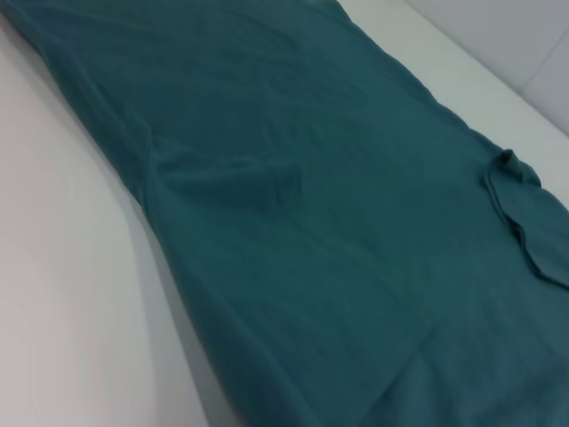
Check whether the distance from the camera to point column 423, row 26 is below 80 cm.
nope
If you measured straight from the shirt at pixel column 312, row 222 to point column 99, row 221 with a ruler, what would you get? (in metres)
0.137 m
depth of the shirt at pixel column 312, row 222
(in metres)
0.352 m
